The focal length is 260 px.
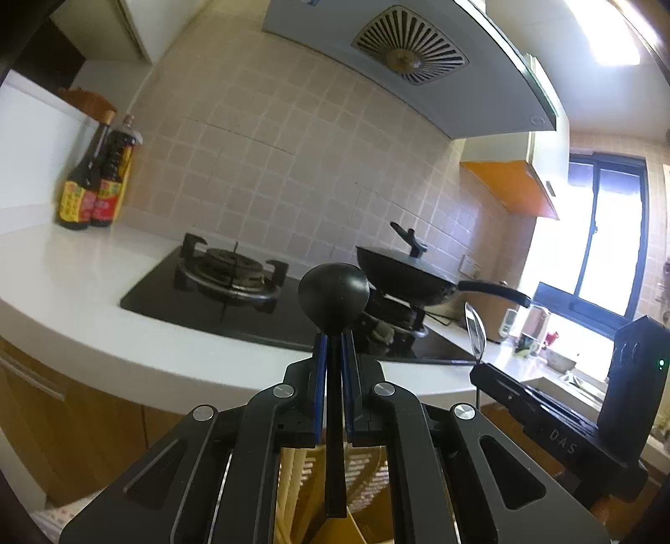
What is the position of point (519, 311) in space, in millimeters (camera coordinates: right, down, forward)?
(966, 181, 1085)

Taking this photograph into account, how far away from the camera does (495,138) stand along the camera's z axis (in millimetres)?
814

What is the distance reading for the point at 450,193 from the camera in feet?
3.30

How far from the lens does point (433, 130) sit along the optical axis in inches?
35.02

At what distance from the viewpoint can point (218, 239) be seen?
709 mm

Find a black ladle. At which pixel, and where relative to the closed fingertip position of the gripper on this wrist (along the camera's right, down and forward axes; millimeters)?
[334, 289], offset (0, -28, -3)

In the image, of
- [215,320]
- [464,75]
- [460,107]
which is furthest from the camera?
[460,107]

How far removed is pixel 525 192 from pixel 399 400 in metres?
1.28

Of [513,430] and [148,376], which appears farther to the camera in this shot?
[513,430]

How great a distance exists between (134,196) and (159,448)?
2.642 feet

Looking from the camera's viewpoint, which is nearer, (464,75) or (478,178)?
(464,75)

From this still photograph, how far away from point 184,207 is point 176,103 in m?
0.34

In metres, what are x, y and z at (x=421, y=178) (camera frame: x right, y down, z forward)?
(0.343, -0.387, 0.928)

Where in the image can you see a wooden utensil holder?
(377, 512)

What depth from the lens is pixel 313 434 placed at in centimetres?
6.6

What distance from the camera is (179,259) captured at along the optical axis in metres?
0.45

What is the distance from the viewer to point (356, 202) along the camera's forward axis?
0.85 metres

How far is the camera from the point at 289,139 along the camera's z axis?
2.320ft

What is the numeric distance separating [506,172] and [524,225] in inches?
18.44
